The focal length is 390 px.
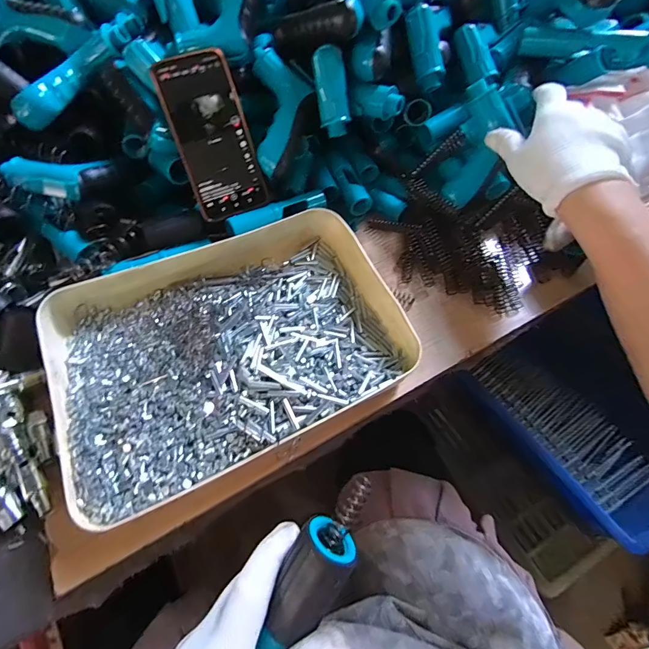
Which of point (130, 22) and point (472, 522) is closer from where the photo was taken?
point (130, 22)

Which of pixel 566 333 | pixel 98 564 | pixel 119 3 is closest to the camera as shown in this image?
pixel 98 564

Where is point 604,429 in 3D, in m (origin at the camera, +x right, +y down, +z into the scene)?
(0.424, 0.156, 0.660)

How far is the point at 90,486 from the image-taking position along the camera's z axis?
30.5 centimetres

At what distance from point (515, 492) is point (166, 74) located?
2.473 feet

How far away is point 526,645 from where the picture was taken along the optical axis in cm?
43.1

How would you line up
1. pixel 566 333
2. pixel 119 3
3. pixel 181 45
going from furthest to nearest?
pixel 566 333 > pixel 119 3 > pixel 181 45

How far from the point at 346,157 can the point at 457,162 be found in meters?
0.138

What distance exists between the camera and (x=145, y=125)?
0.379m

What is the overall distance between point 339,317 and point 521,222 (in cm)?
26.1

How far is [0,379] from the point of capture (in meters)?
0.356

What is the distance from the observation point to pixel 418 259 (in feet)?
1.521

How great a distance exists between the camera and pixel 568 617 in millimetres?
825

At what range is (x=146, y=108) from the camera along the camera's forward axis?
0.378 metres

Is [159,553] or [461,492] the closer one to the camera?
[159,553]

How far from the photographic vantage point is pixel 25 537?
12.98 inches

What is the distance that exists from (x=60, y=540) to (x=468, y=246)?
0.506m

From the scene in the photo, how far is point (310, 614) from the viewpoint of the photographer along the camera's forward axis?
0.227m

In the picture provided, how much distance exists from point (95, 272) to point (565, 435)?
69.2 cm

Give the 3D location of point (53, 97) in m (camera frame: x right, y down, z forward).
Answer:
(-0.282, -0.236, 0.357)

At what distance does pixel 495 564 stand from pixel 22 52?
780 millimetres

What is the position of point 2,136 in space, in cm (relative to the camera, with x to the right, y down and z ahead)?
(-34.5, -20.1, 36.6)

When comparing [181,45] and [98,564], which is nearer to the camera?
[98,564]
